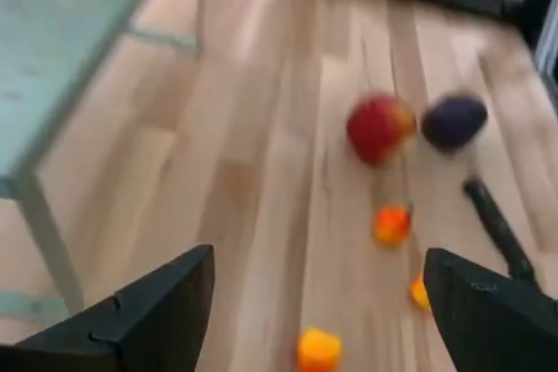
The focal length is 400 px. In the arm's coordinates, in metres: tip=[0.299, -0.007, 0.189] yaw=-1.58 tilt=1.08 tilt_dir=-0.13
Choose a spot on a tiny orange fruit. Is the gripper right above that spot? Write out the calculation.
Tiny orange fruit: at (317, 351)
Where the gripper would land: below the picture
Gap right in the picture: about 0.045 m
Gap up in the picture: about 0.037 m
Picture right, in the arm's axes = (cos(yaw), sin(yaw)) = (cos(-1.58), sin(-1.58)) = (-0.009, -1.000)
Picture up, in the arm's axes = (-sin(yaw), cos(yaw)) = (1.000, -0.009)
Move = gap right * picture right + gap up * picture up = 0.045 * (-0.009, -1.000) + 0.037 * (1.000, -0.009) = (0.037, -0.045) m
Goal = tip + move = (0.299, -0.007) + (0.037, -0.045) = (0.336, -0.052) m
Distance to move = sqrt(0.037^2 + (-0.045)^2) = 0.058 m
Lined up (within 0.02 m)? 0.058 >= 0.02, so no
